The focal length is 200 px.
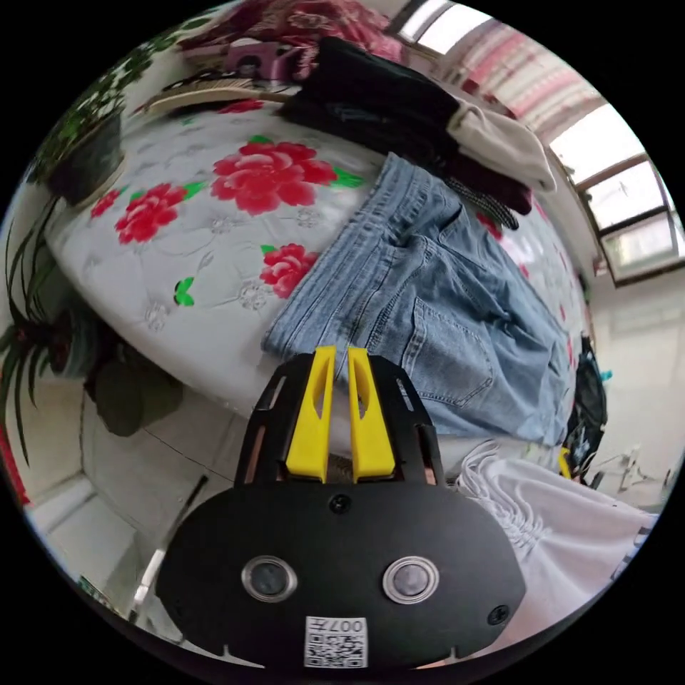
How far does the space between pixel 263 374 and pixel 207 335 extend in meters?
0.079

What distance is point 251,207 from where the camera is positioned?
229 millimetres

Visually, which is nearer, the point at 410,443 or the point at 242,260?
the point at 410,443

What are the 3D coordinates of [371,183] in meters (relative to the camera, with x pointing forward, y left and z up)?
(0.298, -0.051, 0.307)

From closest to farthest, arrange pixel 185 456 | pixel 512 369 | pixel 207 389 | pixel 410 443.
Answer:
pixel 410 443
pixel 207 389
pixel 512 369
pixel 185 456

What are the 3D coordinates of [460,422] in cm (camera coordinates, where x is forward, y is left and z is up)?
(26.4, -17.8, -11.3)

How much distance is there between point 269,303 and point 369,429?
19.6 centimetres

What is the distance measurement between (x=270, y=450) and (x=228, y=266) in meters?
0.233

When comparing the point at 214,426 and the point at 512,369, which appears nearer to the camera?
the point at 512,369

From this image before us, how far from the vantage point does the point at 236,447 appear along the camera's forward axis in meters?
0.867

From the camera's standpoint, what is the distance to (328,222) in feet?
0.860

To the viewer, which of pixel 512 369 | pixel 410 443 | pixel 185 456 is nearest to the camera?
pixel 410 443

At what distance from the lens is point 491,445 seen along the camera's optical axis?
30.0cm

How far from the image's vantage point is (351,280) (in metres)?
0.243

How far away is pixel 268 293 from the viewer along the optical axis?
0.732 ft

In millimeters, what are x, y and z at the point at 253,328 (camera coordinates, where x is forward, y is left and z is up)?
(212, 102, 22)

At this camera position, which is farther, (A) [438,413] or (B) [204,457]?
(B) [204,457]

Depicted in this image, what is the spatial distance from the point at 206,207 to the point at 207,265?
0.361 feet

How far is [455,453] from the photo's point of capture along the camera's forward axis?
0.279 metres

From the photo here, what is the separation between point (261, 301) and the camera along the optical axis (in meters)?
0.219

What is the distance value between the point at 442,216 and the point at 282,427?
41.1cm

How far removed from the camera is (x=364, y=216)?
26.3cm

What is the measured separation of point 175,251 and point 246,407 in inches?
8.93
